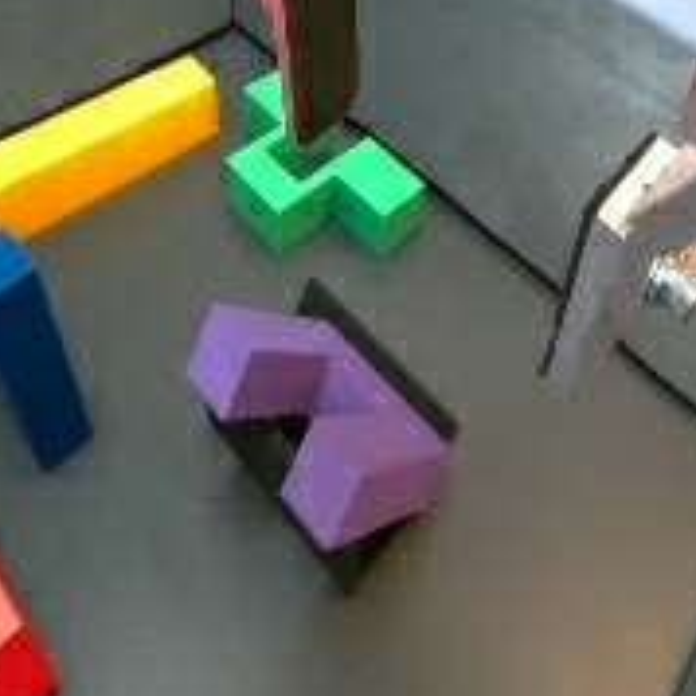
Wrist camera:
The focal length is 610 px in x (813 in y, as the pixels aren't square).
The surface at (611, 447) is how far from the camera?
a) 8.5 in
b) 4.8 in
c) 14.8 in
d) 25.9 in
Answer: c
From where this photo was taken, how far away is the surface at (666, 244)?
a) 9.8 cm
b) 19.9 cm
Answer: a
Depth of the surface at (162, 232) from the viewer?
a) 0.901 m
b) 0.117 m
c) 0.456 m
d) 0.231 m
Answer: c
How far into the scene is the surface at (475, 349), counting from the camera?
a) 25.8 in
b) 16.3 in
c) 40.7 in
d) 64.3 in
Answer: b
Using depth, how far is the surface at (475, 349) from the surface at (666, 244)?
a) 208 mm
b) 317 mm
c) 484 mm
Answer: b
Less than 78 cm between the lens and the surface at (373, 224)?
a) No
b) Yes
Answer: b
